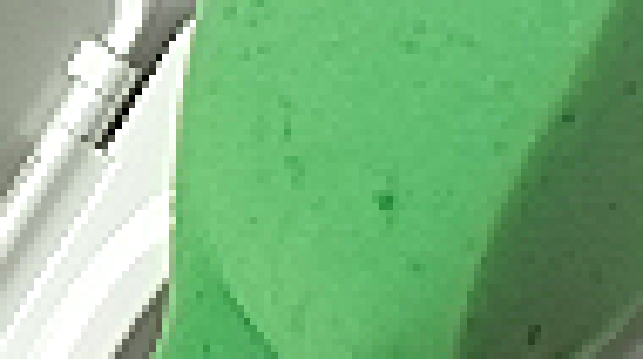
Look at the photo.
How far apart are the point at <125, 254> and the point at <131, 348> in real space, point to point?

4.4 centimetres

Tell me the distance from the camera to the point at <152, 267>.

26.5 centimetres

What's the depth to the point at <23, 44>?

26.0 centimetres

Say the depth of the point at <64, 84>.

27.8 centimetres

